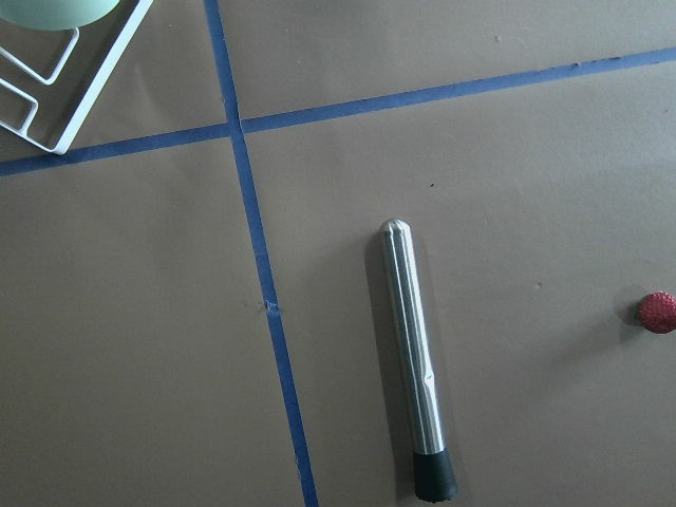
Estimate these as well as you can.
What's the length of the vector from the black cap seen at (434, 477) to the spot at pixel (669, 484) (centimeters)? 20.5cm
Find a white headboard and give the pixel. I'd need a view that shows the white headboard, and this one doesn't.
